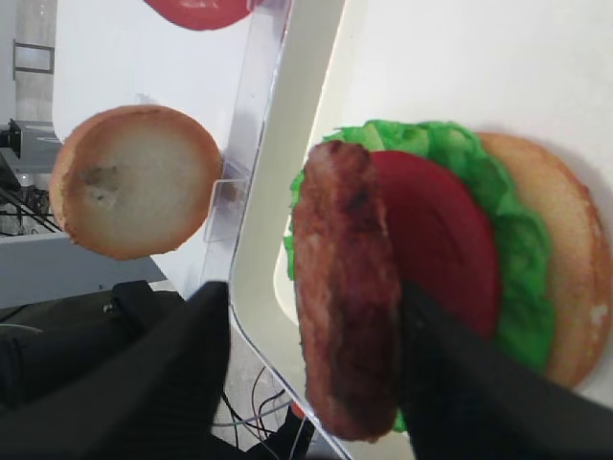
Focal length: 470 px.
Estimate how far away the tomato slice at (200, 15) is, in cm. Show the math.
Physical size ≈ 4.2 cm
Edge pixels: (162, 15), (246, 15)
Apparent size = 246 - 162 = 84 px
Depth = focal length × physical size / apparent size = 470 × 4.2 / 84 = 23.5 cm
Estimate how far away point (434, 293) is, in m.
0.15
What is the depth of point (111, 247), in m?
0.27
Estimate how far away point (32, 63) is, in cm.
250.4
